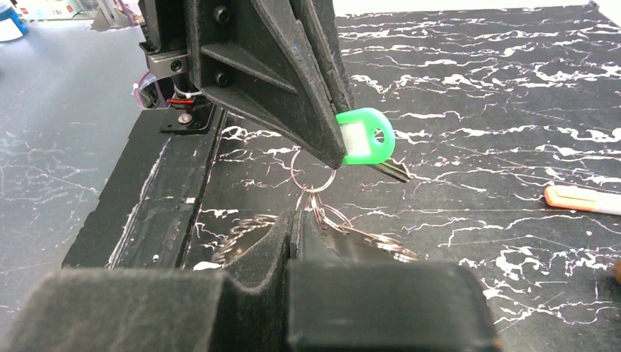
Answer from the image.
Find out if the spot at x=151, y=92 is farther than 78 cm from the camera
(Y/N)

N

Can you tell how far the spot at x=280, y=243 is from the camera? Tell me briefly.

10.1 cm from the camera.

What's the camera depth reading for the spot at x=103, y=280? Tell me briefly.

I'd say 3.3 cm.

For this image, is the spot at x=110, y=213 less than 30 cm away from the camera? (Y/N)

N

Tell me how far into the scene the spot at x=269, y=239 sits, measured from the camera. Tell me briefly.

Estimated at 10.5 cm.

